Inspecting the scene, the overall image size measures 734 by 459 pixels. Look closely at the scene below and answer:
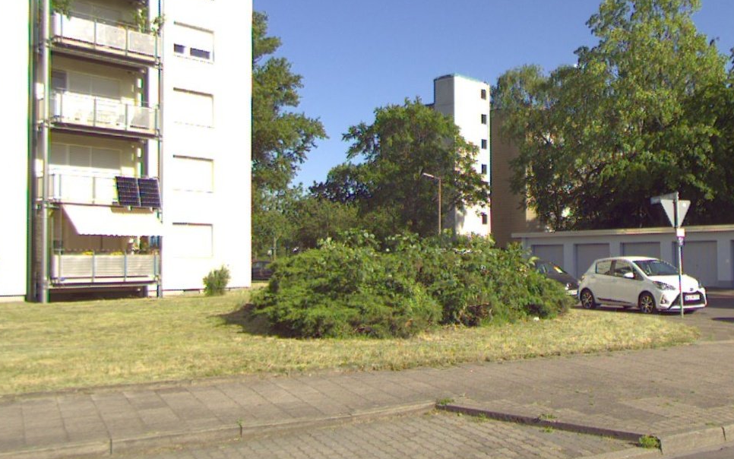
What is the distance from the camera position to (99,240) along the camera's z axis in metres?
31.2

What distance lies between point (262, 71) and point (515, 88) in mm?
26811

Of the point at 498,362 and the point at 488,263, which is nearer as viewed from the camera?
the point at 498,362

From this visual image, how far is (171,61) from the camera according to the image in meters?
32.9

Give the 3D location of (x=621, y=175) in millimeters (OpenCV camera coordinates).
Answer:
(13392, -2752, 38119)

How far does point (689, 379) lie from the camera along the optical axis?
8034 mm

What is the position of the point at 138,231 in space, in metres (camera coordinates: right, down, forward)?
(-9.12, 0.07, 31.39)

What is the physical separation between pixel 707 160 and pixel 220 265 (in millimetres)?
25003

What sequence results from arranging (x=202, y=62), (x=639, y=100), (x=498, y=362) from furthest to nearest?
(x=639, y=100)
(x=202, y=62)
(x=498, y=362)

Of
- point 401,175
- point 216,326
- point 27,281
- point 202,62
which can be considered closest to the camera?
point 216,326

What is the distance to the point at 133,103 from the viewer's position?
31814mm

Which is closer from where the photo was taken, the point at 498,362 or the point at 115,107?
the point at 498,362

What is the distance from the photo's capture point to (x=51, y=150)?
1183 inches

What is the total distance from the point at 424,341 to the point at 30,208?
22.8m

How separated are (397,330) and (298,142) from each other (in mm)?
62079

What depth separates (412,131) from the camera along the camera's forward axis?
69115 mm

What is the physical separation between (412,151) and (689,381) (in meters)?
54.3

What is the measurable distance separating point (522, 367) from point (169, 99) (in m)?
27.3

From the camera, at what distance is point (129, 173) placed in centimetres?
2937

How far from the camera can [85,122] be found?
28.8 m

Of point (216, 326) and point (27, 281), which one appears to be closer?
point (216, 326)

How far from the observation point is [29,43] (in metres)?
28.8

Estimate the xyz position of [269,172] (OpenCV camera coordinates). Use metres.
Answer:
(-8.88, -5.10, 70.87)
